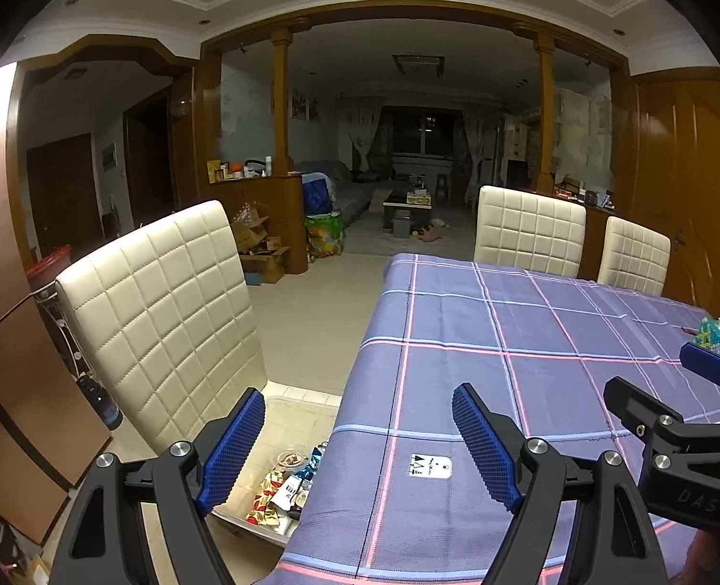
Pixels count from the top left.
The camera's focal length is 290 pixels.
From the camera, how far is the point at (580, 258)? Tell me briefly.
About 77.9 centimetres.

The point at (580, 258) is how far from the point at (158, 317)? Tell me briefly.
Approximately 116.0 centimetres.

Need depth of the point at (178, 237) from the camera. Tell me briefly.
Roughly 45.5 centimetres.

Camera-wise, the point at (158, 317) or the point at (567, 497), which is closer? Tell me briefly.
The nearer one is the point at (567, 497).

I need to know: is the point at (466, 136) over 1000 centimetres from the camera? Return a boolean.
false

Let me know the depth of the point at (540, 143). Tell me briefly.
Roughly 168.6 centimetres from the viewpoint.

Find the distance between the point at (386, 67) and the camera. Tell me briefly.
Approximately 344.4 centimetres.

How far is the point at (567, 497) from the point at (540, 143)? Tell me briefly.
I get 240.5 centimetres.

